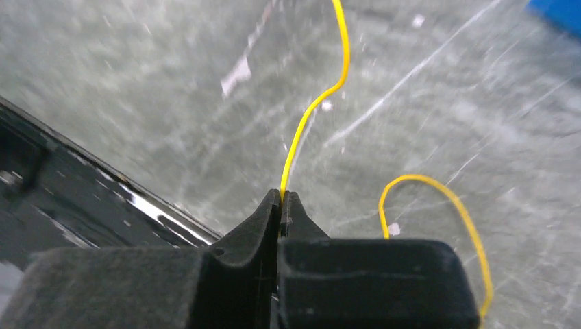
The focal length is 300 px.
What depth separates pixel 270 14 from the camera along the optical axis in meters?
0.254

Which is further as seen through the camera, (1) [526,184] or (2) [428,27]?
(2) [428,27]

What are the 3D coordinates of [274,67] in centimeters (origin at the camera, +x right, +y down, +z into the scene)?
(-1.8, -8.0, 24.8)

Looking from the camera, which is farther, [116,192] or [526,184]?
[116,192]

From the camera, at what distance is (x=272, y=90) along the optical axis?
9.72 inches

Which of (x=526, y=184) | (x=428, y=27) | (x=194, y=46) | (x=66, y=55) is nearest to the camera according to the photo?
(x=526, y=184)

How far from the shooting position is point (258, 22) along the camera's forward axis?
0.837ft

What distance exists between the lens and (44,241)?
271 millimetres

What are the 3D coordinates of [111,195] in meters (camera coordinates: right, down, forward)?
(-0.168, 0.029, 0.268)

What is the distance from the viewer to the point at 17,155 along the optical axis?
0.285m

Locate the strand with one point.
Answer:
[310,112]

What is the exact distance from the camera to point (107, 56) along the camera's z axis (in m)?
0.284

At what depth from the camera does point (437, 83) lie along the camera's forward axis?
0.727 feet

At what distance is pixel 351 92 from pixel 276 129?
0.067 metres

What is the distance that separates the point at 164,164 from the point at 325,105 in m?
0.149

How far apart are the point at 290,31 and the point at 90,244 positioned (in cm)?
25.6

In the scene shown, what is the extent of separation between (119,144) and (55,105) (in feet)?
0.290

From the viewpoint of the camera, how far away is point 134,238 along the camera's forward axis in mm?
258
